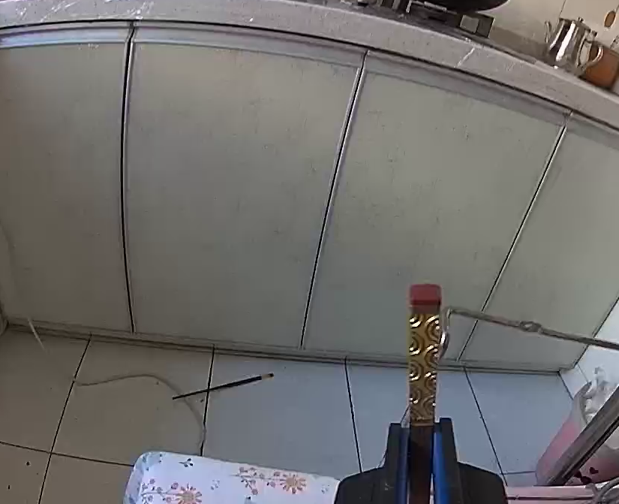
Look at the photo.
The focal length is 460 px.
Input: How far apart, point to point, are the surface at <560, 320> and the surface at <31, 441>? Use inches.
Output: 50.2 inches
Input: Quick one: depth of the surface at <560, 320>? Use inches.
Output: 40.4 inches
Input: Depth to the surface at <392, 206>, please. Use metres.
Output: 0.857 metres
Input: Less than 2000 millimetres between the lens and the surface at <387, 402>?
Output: yes
